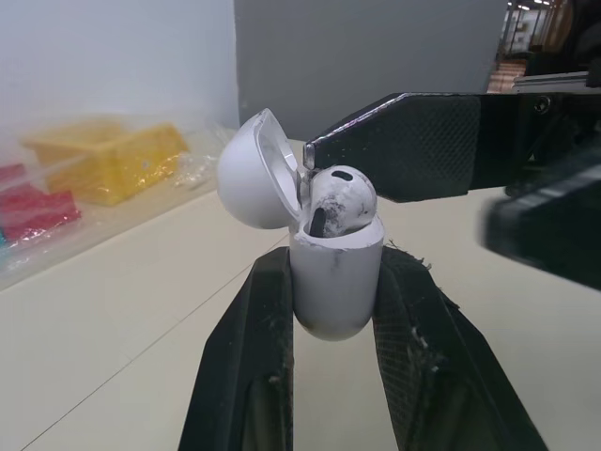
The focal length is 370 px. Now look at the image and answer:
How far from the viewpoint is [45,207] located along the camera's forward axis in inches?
14.83

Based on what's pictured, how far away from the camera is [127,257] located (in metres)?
0.36

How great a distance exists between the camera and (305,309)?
8.1 cm

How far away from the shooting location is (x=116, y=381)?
0.23 m

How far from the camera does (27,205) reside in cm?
37.1

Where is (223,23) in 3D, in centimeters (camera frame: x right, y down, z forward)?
(-16.5, -42.8, 76.5)

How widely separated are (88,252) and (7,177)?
159mm

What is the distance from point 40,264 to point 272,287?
0.37 metres

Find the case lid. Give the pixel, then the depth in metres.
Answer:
[255,169], 0.070 metres

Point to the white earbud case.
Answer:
(337, 283)

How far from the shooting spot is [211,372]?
0.06 m

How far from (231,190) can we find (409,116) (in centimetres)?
4.8

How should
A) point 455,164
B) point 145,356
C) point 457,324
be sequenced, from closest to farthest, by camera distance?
1. point 457,324
2. point 455,164
3. point 145,356

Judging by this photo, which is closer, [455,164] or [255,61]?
[455,164]

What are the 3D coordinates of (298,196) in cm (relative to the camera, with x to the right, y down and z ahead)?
(-0.1, -0.6, 7.8)

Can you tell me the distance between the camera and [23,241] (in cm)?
36.3

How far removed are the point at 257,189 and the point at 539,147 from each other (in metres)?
0.08

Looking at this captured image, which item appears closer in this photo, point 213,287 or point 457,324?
point 457,324

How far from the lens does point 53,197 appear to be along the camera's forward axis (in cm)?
39.2
